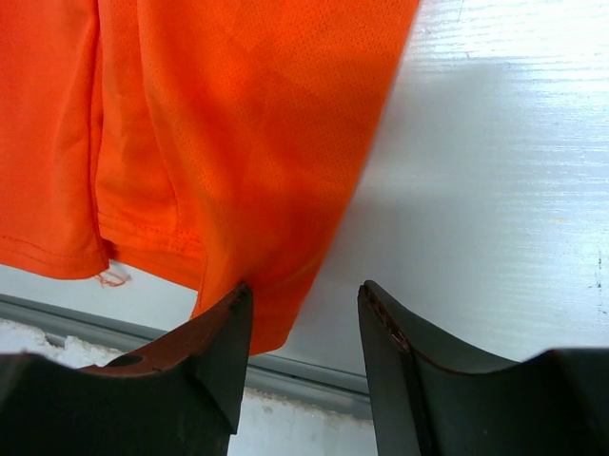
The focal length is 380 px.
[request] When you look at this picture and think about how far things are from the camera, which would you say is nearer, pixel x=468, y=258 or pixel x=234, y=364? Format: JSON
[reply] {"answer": "pixel x=234, y=364"}
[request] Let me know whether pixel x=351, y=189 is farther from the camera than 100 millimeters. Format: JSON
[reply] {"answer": true}
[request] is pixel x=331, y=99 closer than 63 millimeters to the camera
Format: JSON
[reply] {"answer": false}
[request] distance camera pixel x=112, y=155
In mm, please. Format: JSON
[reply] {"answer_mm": 176}
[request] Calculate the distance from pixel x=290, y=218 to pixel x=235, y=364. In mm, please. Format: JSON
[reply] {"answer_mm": 63}
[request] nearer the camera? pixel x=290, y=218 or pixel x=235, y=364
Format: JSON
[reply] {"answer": "pixel x=235, y=364"}
